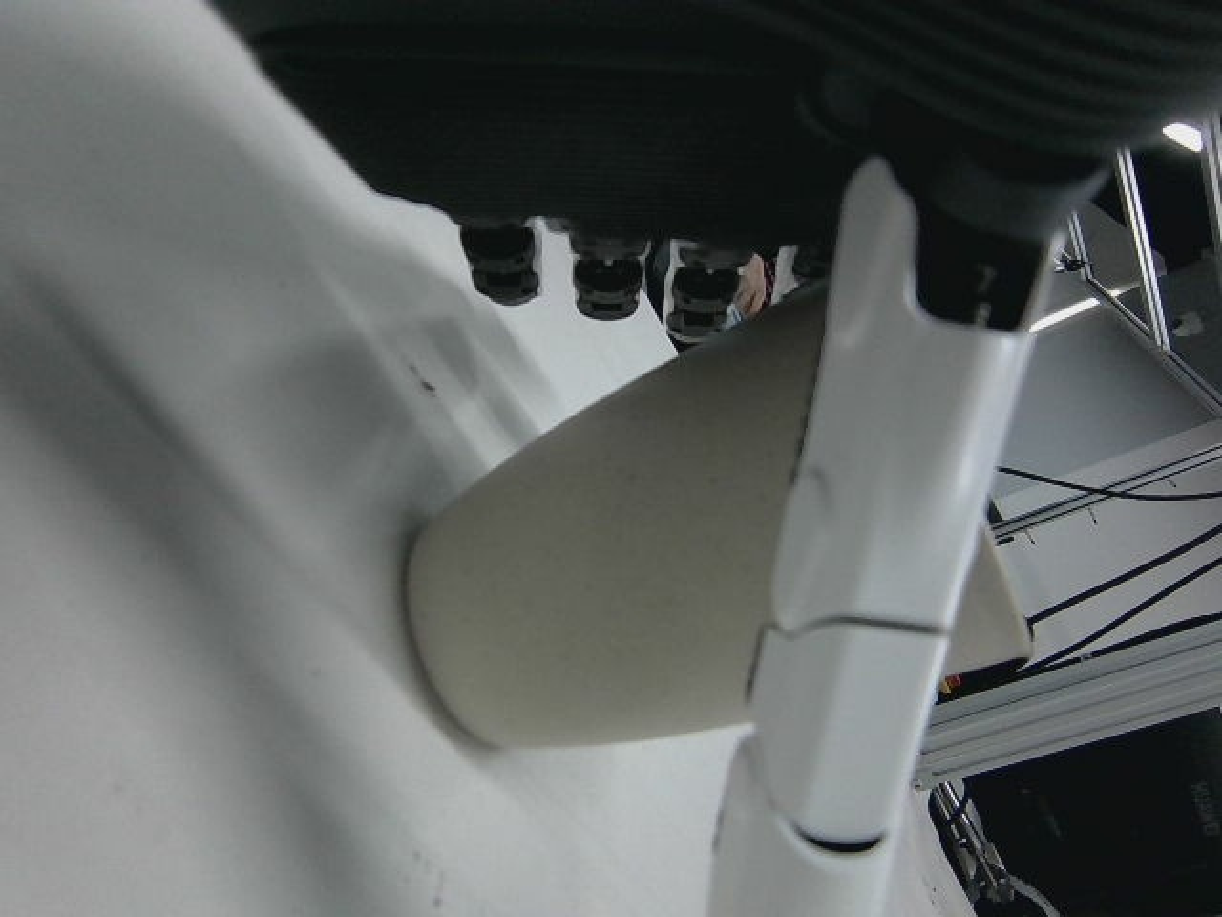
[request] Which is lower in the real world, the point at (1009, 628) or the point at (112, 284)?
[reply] point at (112, 284)
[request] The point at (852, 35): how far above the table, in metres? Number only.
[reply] 0.107
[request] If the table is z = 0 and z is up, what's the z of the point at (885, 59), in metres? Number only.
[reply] 0.108
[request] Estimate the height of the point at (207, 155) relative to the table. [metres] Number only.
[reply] 0.000
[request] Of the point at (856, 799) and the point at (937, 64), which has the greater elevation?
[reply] point at (937, 64)
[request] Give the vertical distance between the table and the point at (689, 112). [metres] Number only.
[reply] 0.094
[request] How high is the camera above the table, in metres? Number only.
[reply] 0.099
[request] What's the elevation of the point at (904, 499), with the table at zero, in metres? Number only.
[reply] 0.098
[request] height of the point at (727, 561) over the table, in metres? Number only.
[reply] 0.071
